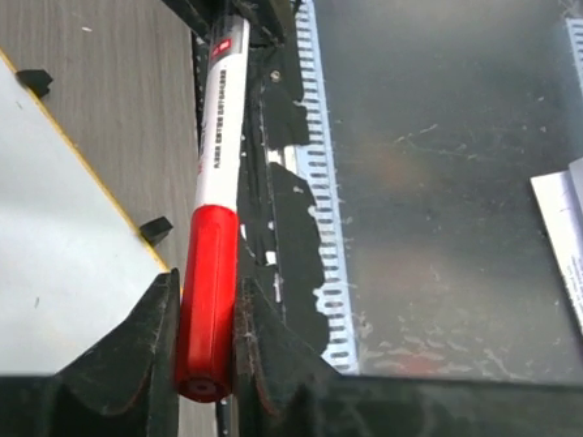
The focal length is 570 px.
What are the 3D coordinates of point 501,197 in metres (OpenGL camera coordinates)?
(0.217, 0.022, -0.627)

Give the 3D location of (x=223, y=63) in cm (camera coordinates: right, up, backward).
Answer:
(-1.8, 4.1, -14.7)

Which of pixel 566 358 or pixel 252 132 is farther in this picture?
pixel 566 358

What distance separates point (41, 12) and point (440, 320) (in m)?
0.46

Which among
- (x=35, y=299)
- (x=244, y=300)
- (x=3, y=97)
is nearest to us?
(x=244, y=300)

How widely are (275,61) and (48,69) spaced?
0.704 feet

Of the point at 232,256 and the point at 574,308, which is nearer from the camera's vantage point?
the point at 232,256

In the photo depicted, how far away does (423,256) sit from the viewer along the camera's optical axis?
1.867ft

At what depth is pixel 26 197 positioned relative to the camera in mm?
344

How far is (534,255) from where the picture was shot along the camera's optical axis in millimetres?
625

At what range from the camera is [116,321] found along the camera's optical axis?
1.136ft

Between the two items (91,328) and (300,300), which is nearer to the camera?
(91,328)

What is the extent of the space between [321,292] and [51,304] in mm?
266

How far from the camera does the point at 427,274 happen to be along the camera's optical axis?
56.6 centimetres

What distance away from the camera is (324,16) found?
0.59 meters

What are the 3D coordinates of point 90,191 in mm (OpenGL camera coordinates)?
(-154, 21, -416)

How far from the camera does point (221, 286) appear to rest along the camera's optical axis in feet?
0.39

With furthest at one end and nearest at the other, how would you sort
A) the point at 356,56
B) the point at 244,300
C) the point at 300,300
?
the point at 356,56
the point at 300,300
the point at 244,300

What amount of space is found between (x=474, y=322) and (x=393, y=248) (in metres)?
0.11

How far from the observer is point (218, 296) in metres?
0.12

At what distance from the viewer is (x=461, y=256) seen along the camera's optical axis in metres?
0.59

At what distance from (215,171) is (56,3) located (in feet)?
1.44

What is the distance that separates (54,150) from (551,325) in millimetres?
510
